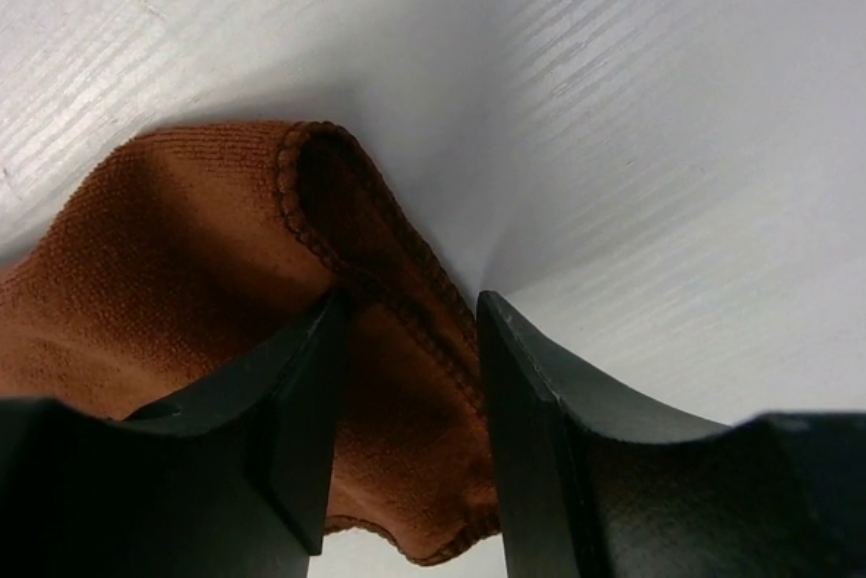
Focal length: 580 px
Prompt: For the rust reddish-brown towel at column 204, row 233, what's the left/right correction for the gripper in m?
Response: It comes to 0.046 m to the left.

